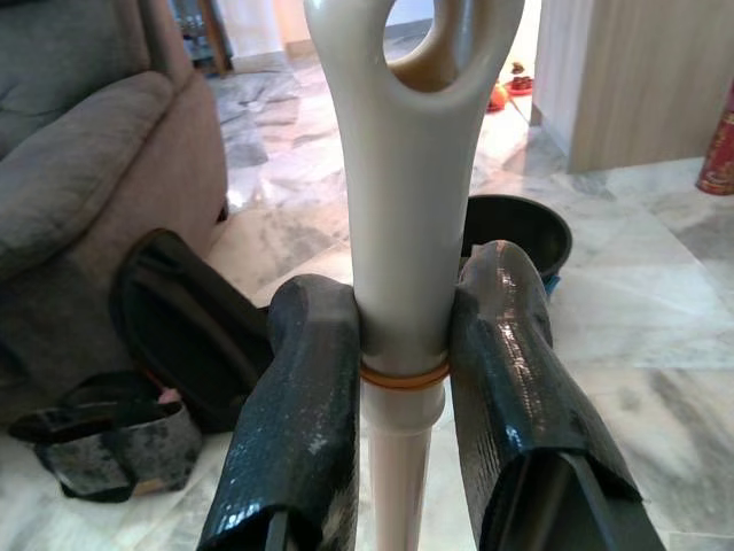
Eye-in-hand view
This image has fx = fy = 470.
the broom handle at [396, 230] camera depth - 7.7 cm.
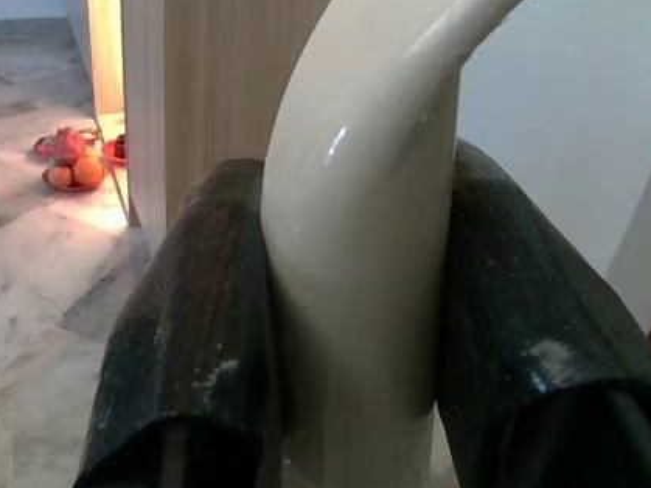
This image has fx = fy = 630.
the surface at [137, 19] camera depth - 106.5 cm.
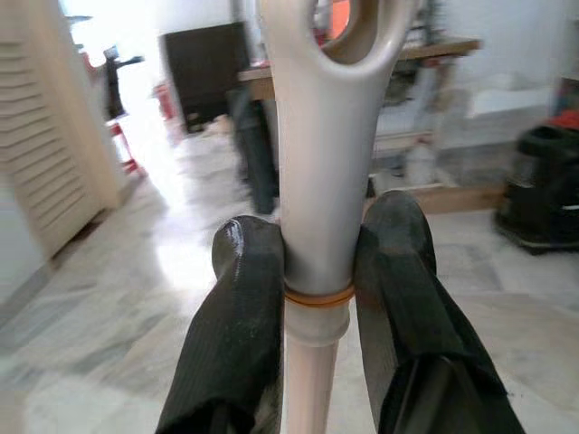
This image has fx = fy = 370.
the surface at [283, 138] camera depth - 7.9 cm.
